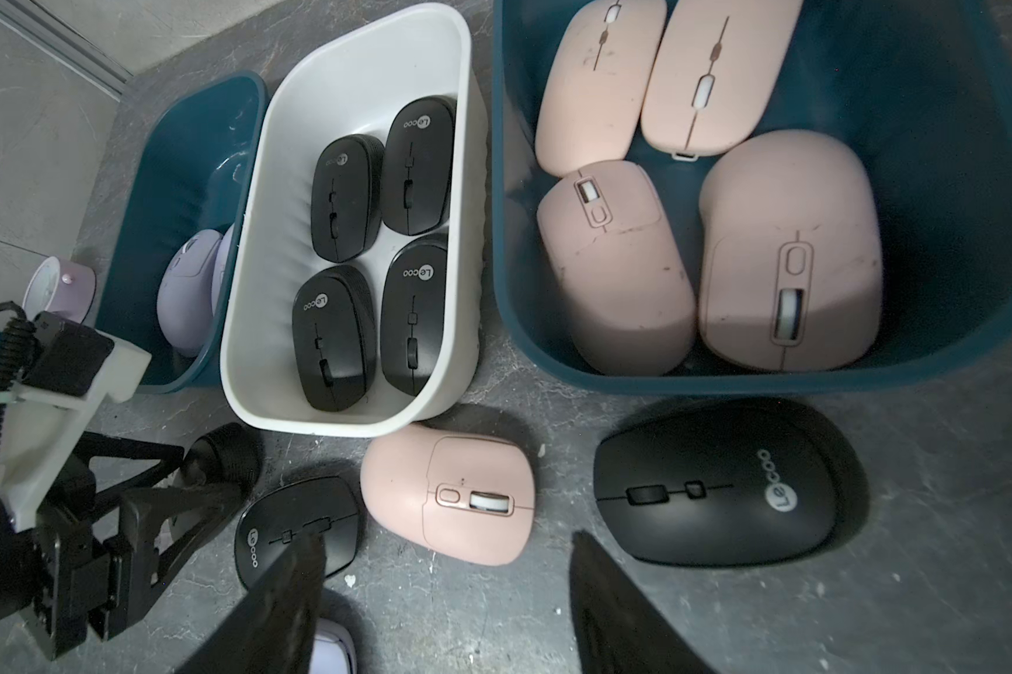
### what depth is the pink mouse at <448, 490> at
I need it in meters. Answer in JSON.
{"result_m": 0.197}

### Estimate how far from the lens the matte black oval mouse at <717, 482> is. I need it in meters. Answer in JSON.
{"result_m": 0.156}

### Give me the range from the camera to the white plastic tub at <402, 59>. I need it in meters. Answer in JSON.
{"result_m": 0.267}

